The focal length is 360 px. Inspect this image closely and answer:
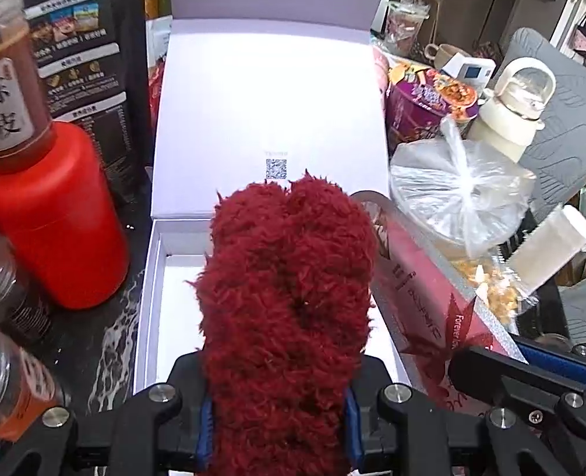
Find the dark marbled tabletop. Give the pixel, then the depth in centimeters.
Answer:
(108,333), 28.5 centimeters

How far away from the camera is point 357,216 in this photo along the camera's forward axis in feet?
0.313

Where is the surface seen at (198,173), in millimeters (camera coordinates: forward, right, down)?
(306, -84, -57)

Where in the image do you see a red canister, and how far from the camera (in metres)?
[55,223], 0.207 metres

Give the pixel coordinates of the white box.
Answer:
[183, 258]

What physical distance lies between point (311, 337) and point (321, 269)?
16 mm

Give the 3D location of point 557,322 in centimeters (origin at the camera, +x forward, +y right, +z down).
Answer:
(36.0, 34.3, 11.0)

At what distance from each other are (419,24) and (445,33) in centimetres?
296.4

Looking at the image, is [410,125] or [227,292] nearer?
[227,292]

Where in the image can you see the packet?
(429, 304)

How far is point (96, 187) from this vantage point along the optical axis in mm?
237

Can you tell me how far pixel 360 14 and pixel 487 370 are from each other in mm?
371

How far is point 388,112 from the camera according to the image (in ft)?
1.506

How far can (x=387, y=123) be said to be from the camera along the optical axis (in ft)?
1.550

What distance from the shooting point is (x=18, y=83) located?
0.150 metres

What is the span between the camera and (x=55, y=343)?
0.864 feet

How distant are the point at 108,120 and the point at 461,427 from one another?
334 mm

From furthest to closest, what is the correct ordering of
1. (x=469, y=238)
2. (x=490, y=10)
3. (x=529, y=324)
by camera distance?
(x=490, y=10) → (x=529, y=324) → (x=469, y=238)

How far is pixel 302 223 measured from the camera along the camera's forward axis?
3.45 inches

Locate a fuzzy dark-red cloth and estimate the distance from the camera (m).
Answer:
(286,327), 0.078 m

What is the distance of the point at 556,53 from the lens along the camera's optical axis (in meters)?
0.566

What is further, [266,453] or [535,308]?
[535,308]
